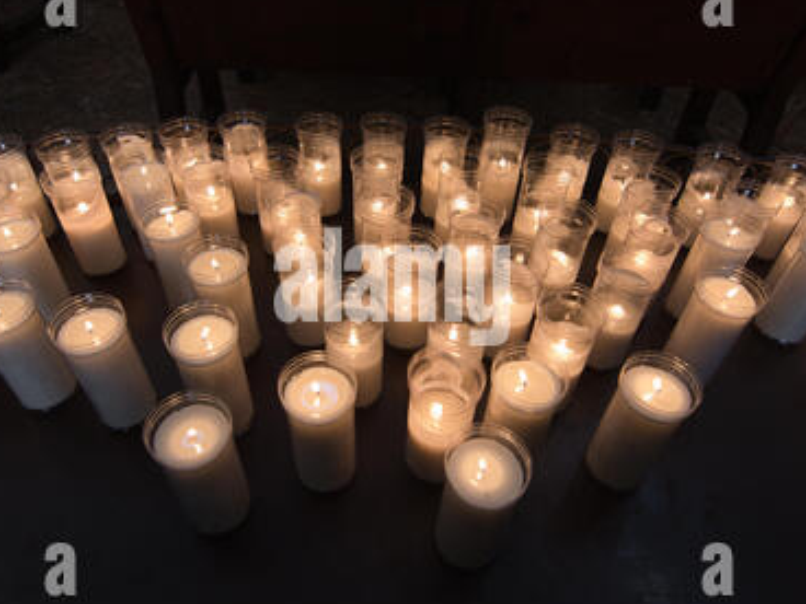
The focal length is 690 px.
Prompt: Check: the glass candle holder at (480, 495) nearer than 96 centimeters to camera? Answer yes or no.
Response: yes

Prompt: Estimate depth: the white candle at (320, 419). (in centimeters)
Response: around 54.3 centimeters

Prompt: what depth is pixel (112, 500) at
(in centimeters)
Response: around 60.1 centimeters

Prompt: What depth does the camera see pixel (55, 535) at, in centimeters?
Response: around 58.0 centimeters

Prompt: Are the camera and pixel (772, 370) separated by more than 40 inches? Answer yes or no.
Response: no

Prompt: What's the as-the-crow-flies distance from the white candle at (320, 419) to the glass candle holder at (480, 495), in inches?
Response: around 5.4 inches

